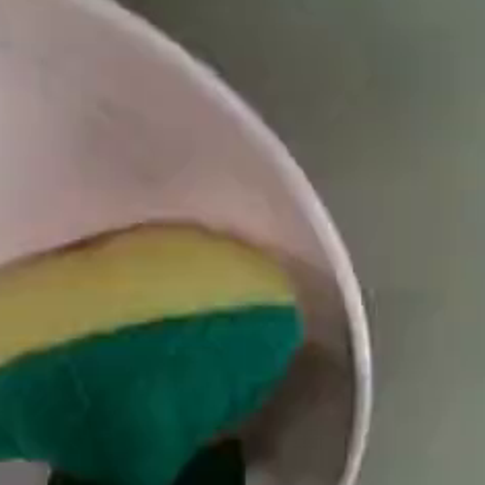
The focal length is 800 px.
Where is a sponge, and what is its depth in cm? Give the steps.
Pixel: (124, 360)
Edge pixels: (68, 472), (148, 224)
Span in the image = sqrt((148 - 68)^2 + (472 - 224)^2) = 261 px
Real span ≈ 4.5 cm
Distance from the camera = focal length * real span / span in the image = 800 * 4.5 / 261 = 13.8 cm
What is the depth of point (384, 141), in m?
0.152
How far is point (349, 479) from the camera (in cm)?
15.6
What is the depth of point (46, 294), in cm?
14.4
